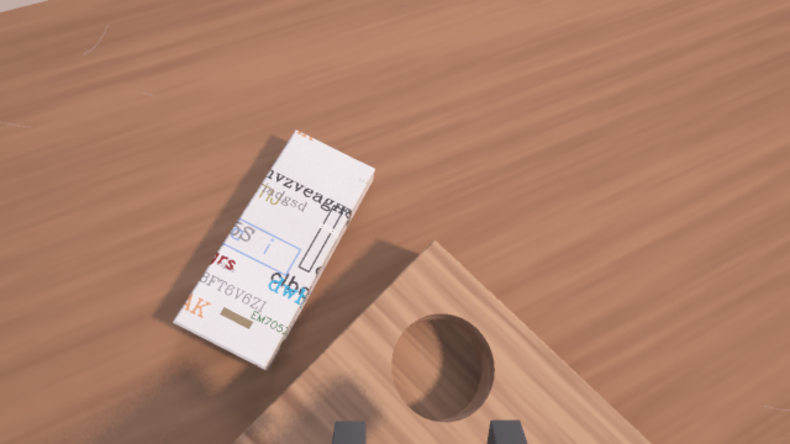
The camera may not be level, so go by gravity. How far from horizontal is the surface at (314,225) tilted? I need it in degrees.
0
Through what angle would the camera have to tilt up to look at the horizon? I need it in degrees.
70
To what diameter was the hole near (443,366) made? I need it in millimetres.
33
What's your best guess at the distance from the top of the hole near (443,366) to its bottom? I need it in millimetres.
17
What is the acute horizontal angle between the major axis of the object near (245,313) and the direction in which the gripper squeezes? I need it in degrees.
64
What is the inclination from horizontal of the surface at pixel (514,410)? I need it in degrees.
0
